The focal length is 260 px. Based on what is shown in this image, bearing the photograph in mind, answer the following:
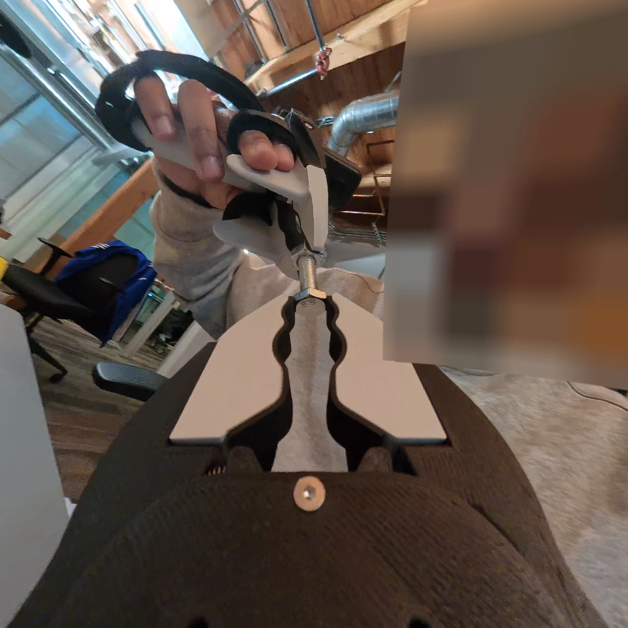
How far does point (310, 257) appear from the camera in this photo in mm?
154

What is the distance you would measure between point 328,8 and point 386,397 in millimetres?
3187

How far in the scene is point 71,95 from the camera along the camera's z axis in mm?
4056

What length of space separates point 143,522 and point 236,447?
2.1 cm

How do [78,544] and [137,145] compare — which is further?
[137,145]

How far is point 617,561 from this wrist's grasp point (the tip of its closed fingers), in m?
0.246

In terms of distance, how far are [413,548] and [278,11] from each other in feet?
11.469

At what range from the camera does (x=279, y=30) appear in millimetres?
2346

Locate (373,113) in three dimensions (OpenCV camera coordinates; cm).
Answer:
(41.4, -140.4, 184.7)

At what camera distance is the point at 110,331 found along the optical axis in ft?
6.463

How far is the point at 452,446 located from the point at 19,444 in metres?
0.316

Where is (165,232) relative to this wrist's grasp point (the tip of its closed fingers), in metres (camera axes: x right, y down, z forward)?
(-0.162, -0.081, 0.148)

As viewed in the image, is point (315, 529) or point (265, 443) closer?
point (315, 529)

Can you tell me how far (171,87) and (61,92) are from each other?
2.778 metres

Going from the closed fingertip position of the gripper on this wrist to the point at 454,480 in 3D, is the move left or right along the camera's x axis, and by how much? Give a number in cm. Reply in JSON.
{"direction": "right", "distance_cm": 3.1}

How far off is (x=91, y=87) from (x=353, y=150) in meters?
3.720

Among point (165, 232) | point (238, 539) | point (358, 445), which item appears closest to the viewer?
point (238, 539)

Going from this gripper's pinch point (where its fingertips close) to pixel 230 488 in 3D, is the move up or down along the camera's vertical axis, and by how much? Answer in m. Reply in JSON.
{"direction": "down", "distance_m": 0.043}

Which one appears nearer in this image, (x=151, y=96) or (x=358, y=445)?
(x=358, y=445)

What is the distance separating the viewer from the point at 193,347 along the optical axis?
2.901 m

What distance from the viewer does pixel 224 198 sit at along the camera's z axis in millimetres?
231

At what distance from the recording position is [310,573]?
41 mm

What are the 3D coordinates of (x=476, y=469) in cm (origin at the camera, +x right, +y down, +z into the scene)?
(3.5, 3.4, 5.7)

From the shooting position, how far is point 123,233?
484.8 centimetres

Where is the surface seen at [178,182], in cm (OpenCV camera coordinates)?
(-11.6, -11.2, 22.5)

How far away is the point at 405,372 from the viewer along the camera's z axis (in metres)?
0.082

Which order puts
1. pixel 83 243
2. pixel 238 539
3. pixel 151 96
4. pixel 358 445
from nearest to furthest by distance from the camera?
pixel 238 539, pixel 358 445, pixel 151 96, pixel 83 243
